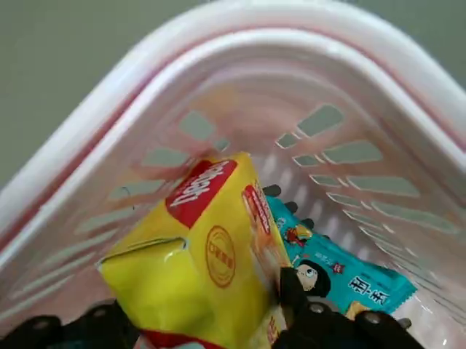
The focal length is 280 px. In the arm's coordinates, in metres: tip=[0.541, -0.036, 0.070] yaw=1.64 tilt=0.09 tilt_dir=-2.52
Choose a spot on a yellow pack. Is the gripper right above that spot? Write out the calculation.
Yellow pack: pixel (191, 274)
Going straight down, the gripper lands at: (218, 274)
Error right in the picture ≈ -0.001 m
Error up in the picture ≈ 0.026 m
Picture right, in the arm's axes = (cos(yaw), sin(yaw)) = (cos(1.64), sin(1.64)) = (-0.069, 0.998)
Picture up, in the arm's axes = (-sin(yaw), cos(yaw)) = (-0.998, -0.069)
Move = error right × picture right + error up × picture up = -0.001 × (-0.069, 0.998) + 0.026 × (-0.998, -0.069) = (-0.026, -0.003) m
Target = tip + move = (0.541, -0.036) + (-0.026, -0.003) = (0.515, -0.039) m
Distance to move = √((-0.026)² + (-0.003)²) = 0.026 m
Lined up (within 0.02 m)? 0.026 ≥ 0.02, so no
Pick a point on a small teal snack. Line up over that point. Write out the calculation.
Small teal snack: pixel (332, 274)
Going straight down, the gripper lands at: (218, 274)
Error right in the picture ≈ 0.070 m
Error up in the picture ≈ -0.011 m
Picture right, in the arm's axes = (cos(yaw), sin(yaw)) = (cos(1.64), sin(1.64)) = (-0.069, 0.998)
Picture up, in the arm's axes = (-sin(yaw), cos(yaw)) = (-0.998, -0.069)
Move = error right × picture right + error up × picture up = 0.070 × (-0.069, 0.998) + (-0.011) × (-0.998, -0.069) = (0.006, 0.071) m
Target = tip + move = (0.541, -0.036) + (0.006, 0.071) = (0.547, 0.035) m
Distance to move = √(0.006² + 0.071²) = 0.071 m
Lined up to begin with (within 0.02 m)? 0.071 ≥ 0.02, so no
